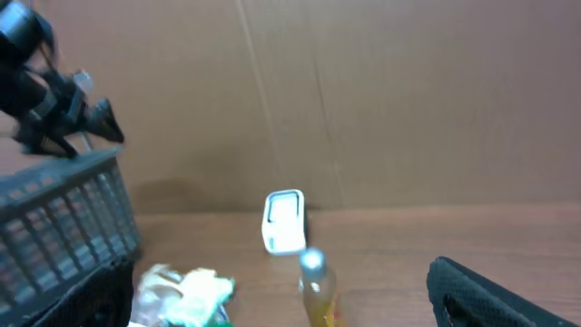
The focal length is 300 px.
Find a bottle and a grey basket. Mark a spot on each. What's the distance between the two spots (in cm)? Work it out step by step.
Bottle: at (318, 282), depth ~ 34.5 cm
Grey basket: at (67, 227), depth ~ 56.5 cm
Offset across the image ~ 46.3 cm
Depth offset = 56.5 - 34.5 = 22.0 cm
Straight-line distance = sqrt(offset across the image**2 + depth offset**2) = sqrt(46.3**2 + 22.0**2) = 51.3 cm
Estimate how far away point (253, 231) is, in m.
0.742
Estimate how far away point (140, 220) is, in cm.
97.3
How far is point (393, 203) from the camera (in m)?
0.694
